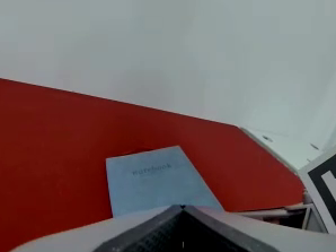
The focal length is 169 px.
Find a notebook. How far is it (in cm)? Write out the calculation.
Pixel: (155, 181)
Endpoints: (108, 183), (201, 178)
Apparent size = sqrt((201 - 108)**2 + (183 - 178)**2) = 93 px
Physical size ~ 15.7 cm
Depth = focal length * physical size / apparent size = 169 * 15.7 / 93 = 28.5 cm
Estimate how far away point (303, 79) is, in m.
0.896
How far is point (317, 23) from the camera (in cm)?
75.2
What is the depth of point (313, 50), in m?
0.827
